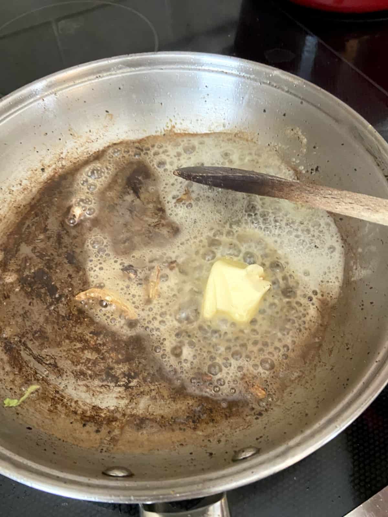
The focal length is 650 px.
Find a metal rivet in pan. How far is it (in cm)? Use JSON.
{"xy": [118, 472], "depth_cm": 32.2}
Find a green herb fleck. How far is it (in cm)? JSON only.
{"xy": [25, 396], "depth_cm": 36.4}
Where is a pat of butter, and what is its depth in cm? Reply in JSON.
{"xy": [234, 290], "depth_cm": 38.2}
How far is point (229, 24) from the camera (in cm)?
52.4
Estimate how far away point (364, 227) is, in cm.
39.6
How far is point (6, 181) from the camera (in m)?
0.438
